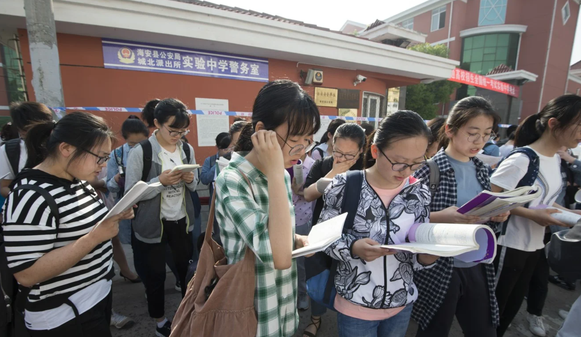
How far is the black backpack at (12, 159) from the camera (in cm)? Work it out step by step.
Edges: (15, 138), (14, 176)
Physical size ≈ 29.5 cm
Size in the image = √((15 - 14)² + (176 - 138)²) = 38 px
Focal length ≈ 260 px
Distance from the camera = focal length × physical size / size in the image = 260 × 29.5 / 38 = 201.8 cm
